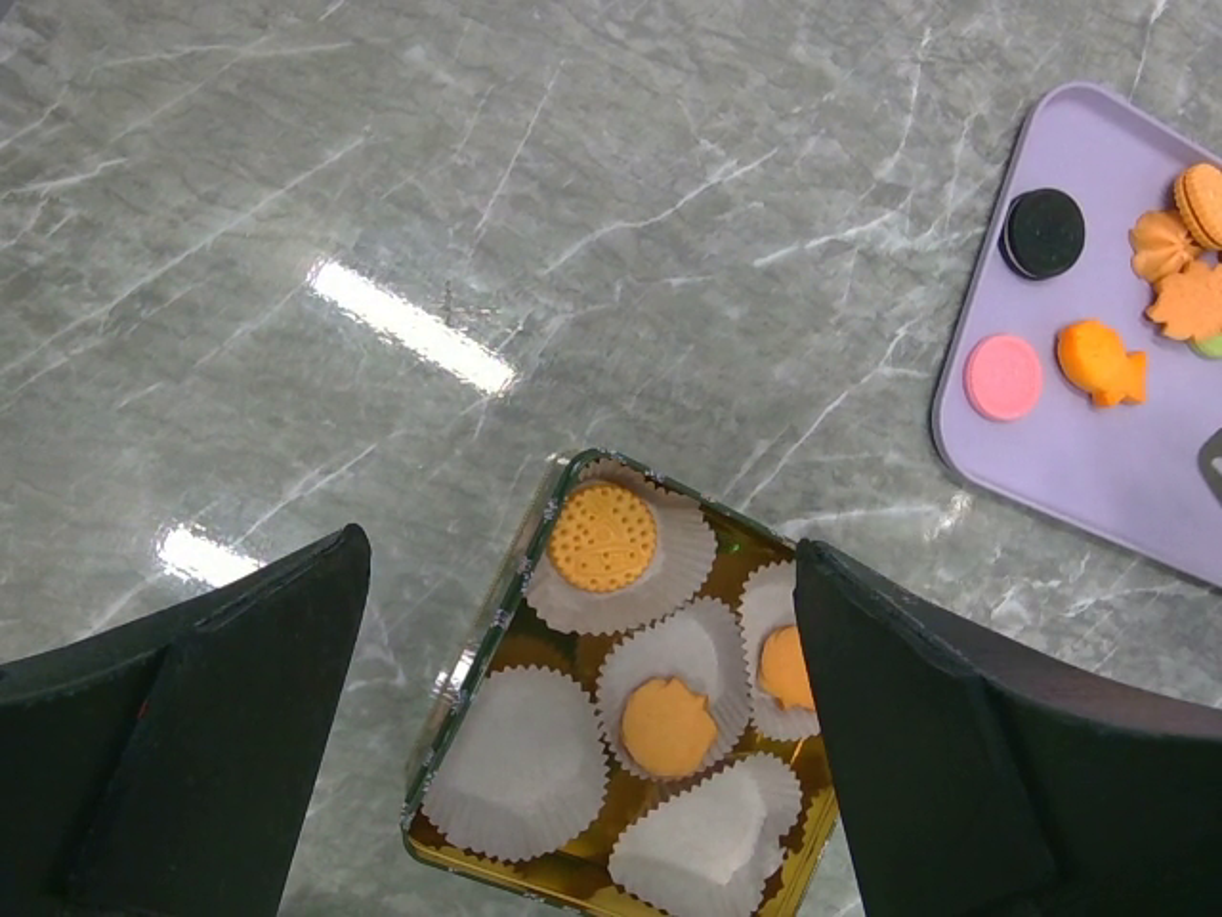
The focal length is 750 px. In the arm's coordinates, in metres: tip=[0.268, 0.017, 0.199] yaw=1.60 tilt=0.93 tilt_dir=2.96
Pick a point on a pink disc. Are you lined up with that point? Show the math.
Pink disc: at (1003, 377)
Spot straight below the gripper: (485, 510)
Gap right in the picture ≈ 0.262 m
Gap up in the picture ≈ 0.069 m
Picture right, in the arm's axes = (cos(yaw), sin(yaw)) = (cos(1.60), sin(1.60)) = (-0.029, 1.000)
Picture up, in the arm's axes = (-sin(yaw), cos(yaw)) = (-1.000, -0.029)
Move = gap right × picture right + gap up × picture up = 0.262 × (-0.029, 1.000) + 0.069 × (-1.000, -0.029) = (-0.077, 0.260) m
Goal = tip + move = (0.268, 0.017) + (-0.077, 0.260) = (0.191, 0.277) m
Distance to move = √((-0.077)² + 0.260²) = 0.271 m
Lined up (within 0.02 m)? 0.271 ≥ 0.02, so no
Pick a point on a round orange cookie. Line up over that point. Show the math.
Round orange cookie: at (604, 535)
Spot straight below the gripper: (485, 510)
Gap right in the picture ≈ 0.050 m
Gap up in the picture ≈ -0.009 m
Picture right, in the arm's axes = (cos(yaw), sin(yaw)) = (cos(1.60), sin(1.60)) = (-0.029, 1.000)
Picture up, in the arm's axes = (-sin(yaw), cos(yaw)) = (-1.000, -0.029)
Move = gap right × picture right + gap up × picture up = 0.050 × (-0.029, 1.000) + (-0.009) × (-1.000, -0.029) = (0.008, 0.050) m
Goal = tip + move = (0.268, 0.017) + (0.008, 0.050) = (0.276, 0.067) m
Distance to move = √(0.008² + 0.050²) = 0.051 m
Lined up already (within 0.02 m)? 0.051 ≥ 0.02, so no
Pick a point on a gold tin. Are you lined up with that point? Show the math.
Gold tin: at (569, 877)
Spot straight below the gripper: (485, 510)
Gap right in the picture ≈ 0.035 m
Gap up in the picture ≈ -0.155 m
Picture right, in the arm's axes = (cos(yaw), sin(yaw)) = (cos(1.60), sin(1.60)) = (-0.029, 1.000)
Picture up, in the arm's axes = (-sin(yaw), cos(yaw)) = (-1.000, -0.029)
Move = gap right × picture right + gap up × picture up = 0.035 × (-0.029, 1.000) + (-0.155) × (-1.000, -0.029) = (0.154, 0.039) m
Goal = tip + move = (0.268, 0.017) + (0.154, 0.039) = (0.422, 0.056) m
Distance to move = √(0.154² + 0.039²) = 0.159 m
Lined up (within 0.02 m)? 0.159 ≥ 0.02, so no
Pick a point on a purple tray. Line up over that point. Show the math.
Purple tray: at (1114, 472)
Spot straight below the gripper: (485, 510)
Gap right in the picture ≈ 0.342 m
Gap up in the picture ≈ 0.022 m
Picture right, in the arm's axes = (cos(yaw), sin(yaw)) = (cos(1.60), sin(1.60)) = (-0.029, 1.000)
Picture up, in the arm's axes = (-sin(yaw), cos(yaw)) = (-1.000, -0.029)
Move = gap right × picture right + gap up × picture up = 0.342 × (-0.029, 1.000) + 0.022 × (-1.000, -0.029) = (-0.032, 0.341) m
Goal = tip + move = (0.268, 0.017) + (-0.032, 0.341) = (0.236, 0.358) m
Distance to move = √((-0.032)² + 0.341²) = 0.342 m
Lined up already (within 0.02 m)? 0.342 ≥ 0.02, so no
